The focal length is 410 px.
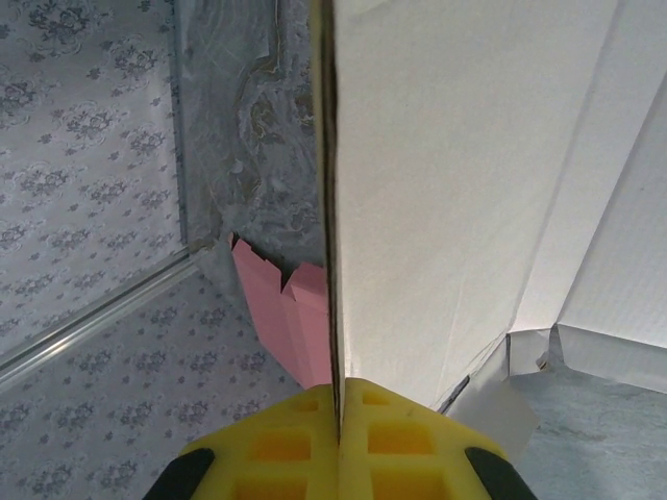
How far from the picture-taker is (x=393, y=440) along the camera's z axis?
0.07 m

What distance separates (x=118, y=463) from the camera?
609 mm

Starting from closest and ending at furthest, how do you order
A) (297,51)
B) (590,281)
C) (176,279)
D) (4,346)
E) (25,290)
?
(590,281) < (297,51) < (25,290) < (4,346) < (176,279)

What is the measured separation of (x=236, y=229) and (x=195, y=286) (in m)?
0.28

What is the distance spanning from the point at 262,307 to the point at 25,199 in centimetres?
31.3

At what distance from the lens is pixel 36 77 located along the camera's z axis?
38.1cm

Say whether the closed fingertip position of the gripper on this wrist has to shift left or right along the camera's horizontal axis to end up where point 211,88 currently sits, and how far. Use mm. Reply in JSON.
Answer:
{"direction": "left", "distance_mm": 133}

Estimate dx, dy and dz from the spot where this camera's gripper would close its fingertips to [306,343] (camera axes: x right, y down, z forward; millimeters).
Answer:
(-36, 81, 417)

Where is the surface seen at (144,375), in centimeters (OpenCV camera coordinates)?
(-32.4, 21.2, 68.6)

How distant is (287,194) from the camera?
439 mm

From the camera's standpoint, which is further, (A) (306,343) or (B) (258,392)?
(B) (258,392)

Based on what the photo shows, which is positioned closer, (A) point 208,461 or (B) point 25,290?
(A) point 208,461

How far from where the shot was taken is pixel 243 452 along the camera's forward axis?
0.212 ft

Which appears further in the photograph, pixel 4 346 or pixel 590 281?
pixel 4 346

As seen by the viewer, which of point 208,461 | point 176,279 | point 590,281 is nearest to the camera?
point 208,461

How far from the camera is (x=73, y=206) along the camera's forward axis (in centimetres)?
52.1

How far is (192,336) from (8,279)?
0.977 feet

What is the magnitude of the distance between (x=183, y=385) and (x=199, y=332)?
9.8 cm

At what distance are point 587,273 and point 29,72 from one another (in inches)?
18.73

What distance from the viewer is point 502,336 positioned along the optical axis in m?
0.22

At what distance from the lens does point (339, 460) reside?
6.0cm

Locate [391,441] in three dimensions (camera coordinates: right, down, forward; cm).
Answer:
(1.0, 3.4, 7.2)

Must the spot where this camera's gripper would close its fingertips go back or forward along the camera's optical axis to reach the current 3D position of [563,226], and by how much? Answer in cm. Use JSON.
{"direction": "forward", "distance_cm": 9.1}

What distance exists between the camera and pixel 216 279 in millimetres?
731

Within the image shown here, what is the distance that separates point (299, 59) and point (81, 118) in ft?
0.90

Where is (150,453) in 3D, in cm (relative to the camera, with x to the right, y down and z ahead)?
(-28.6, 31.5, 62.5)

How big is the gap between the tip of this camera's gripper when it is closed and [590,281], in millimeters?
165
